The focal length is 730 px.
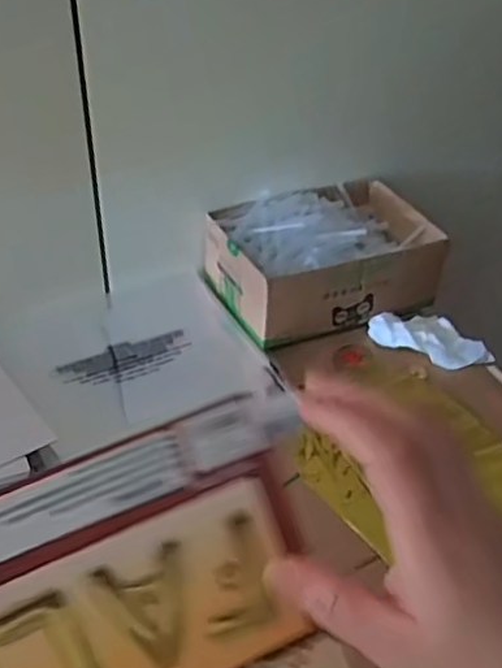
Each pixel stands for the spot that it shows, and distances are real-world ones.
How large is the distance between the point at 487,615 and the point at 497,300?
1.19 metres

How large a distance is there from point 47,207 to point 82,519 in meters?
0.51

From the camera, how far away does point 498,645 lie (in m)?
0.24

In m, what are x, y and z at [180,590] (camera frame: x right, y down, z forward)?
(-0.030, 0.107, 0.294)

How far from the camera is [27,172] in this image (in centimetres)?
72.7

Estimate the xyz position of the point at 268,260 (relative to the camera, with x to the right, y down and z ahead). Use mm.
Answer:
(14, -60, 652)

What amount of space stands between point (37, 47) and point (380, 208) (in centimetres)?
34.6

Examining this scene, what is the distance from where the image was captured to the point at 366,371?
626mm

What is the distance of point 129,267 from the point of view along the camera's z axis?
2.304 feet

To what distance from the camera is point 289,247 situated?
648mm

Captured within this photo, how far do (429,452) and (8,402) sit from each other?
0.39m

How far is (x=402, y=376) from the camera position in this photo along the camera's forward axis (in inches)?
24.70

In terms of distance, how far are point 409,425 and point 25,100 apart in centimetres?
58.0

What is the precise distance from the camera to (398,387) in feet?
2.02

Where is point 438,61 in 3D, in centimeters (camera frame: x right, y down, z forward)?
(18.4, -26.3, 78.6)

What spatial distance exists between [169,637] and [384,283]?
1.425ft

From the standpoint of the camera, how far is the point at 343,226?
27.25 inches

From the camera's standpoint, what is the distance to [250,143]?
70.0 cm
